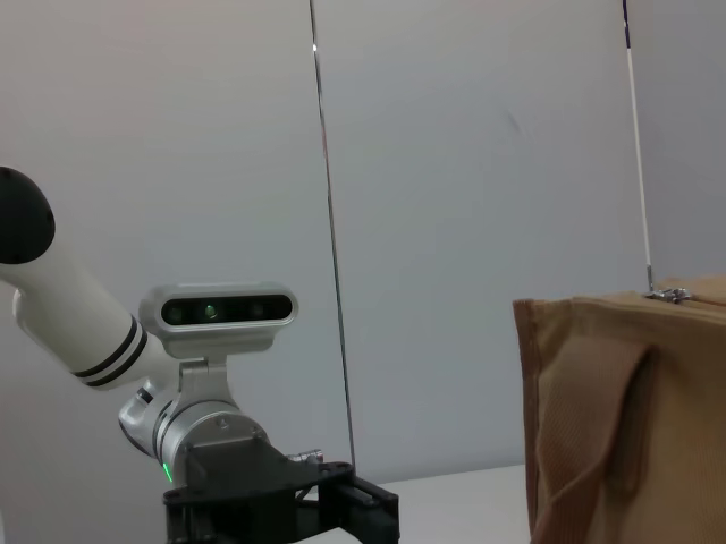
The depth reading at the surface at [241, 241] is 79.2 cm.
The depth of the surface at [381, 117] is 82.3 cm.
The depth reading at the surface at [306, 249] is 80.4 cm.
